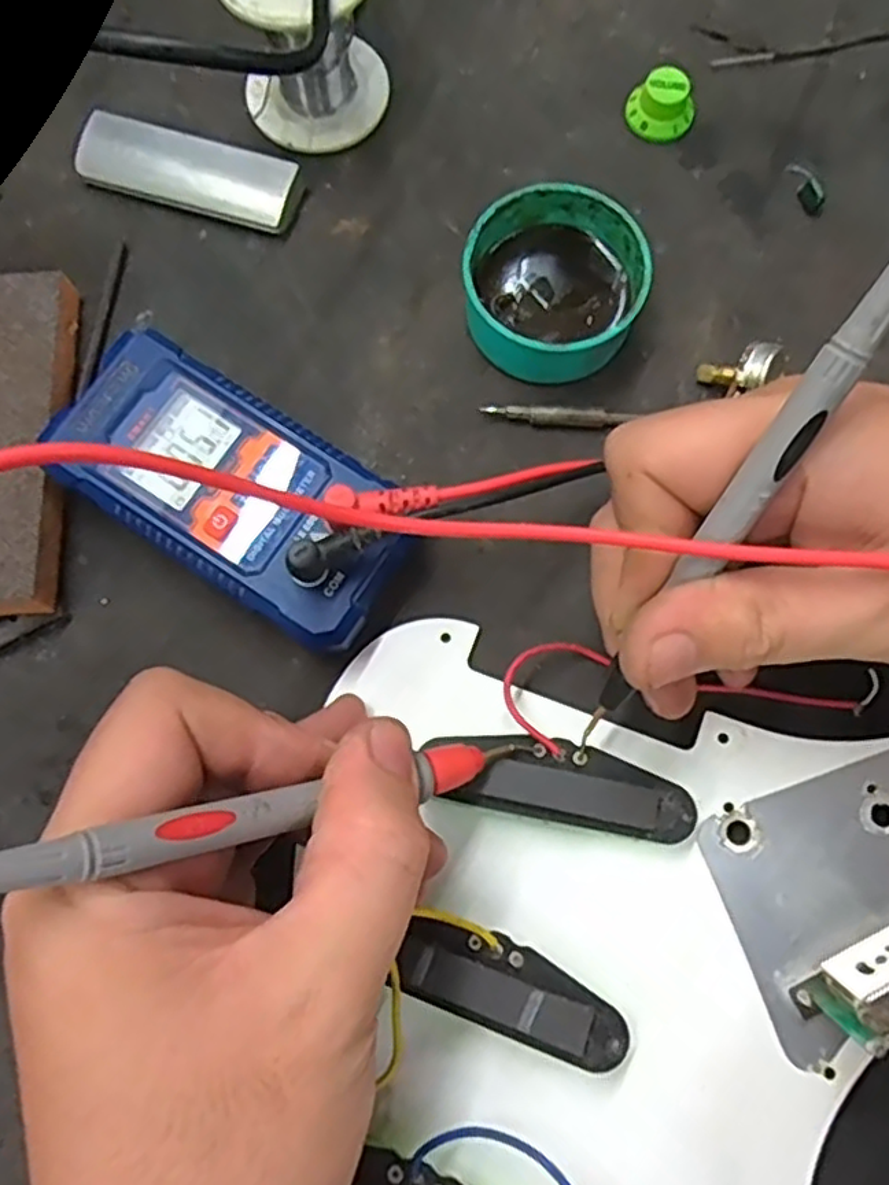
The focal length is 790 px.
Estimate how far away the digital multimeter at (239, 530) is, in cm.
25.3
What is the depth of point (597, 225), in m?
0.257
